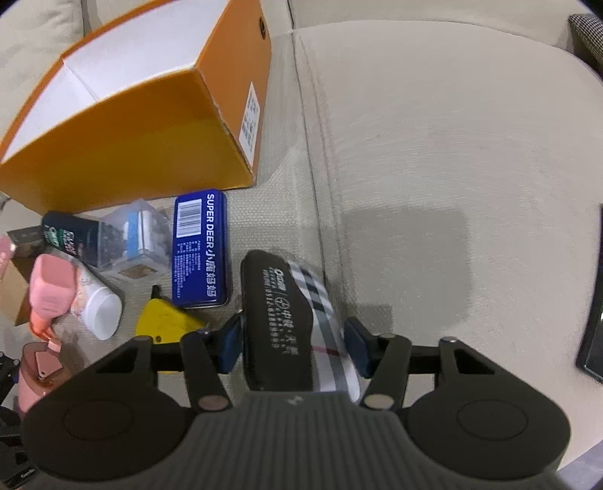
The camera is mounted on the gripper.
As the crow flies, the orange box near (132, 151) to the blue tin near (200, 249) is 0.084 m.
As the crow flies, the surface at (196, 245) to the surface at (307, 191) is 0.091 m.
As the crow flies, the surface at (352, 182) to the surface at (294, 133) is 0.070 m.
